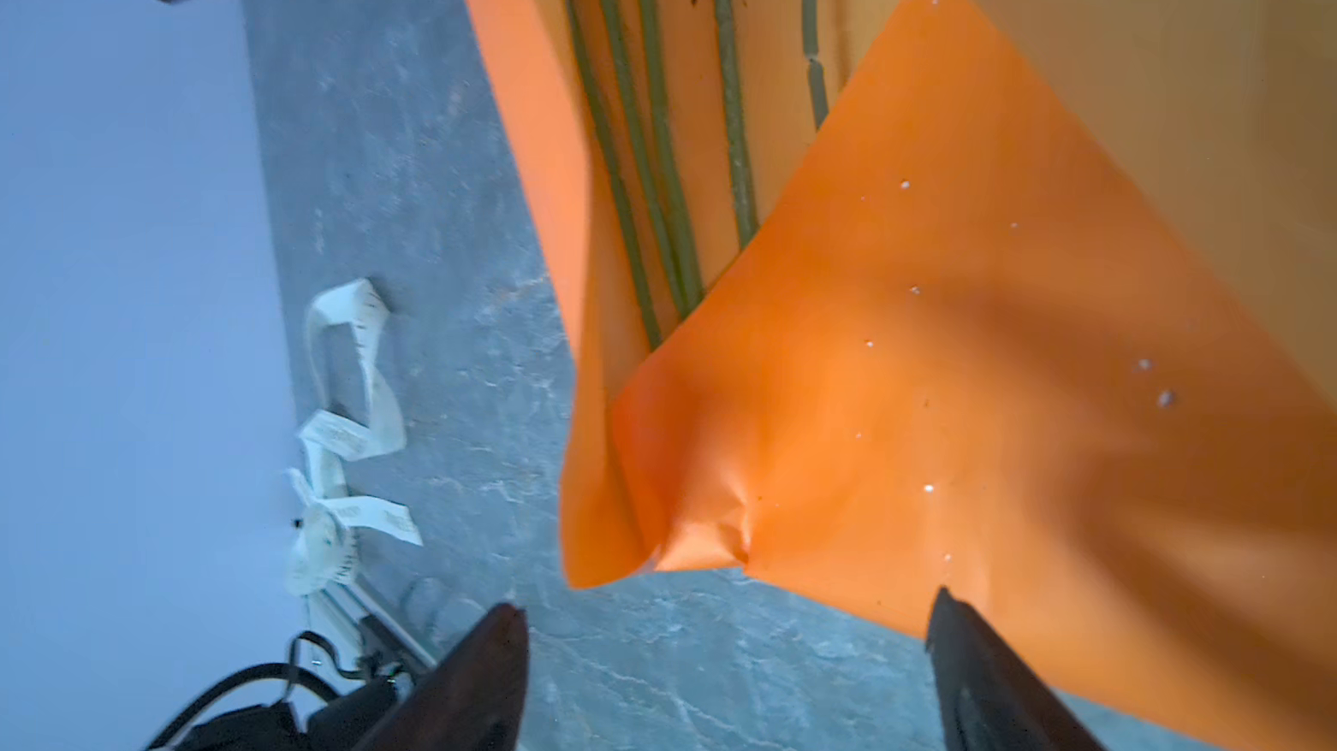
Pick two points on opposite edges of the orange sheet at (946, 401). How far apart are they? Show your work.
True size ≈ 14.0 cm
Opposite edges: (880, 621), (1043, 84)
Apparent size = √((1043 - 880)² + (621 - 84)²) = 561 px
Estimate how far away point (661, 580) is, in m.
0.237
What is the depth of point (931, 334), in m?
0.151
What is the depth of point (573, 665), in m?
0.291
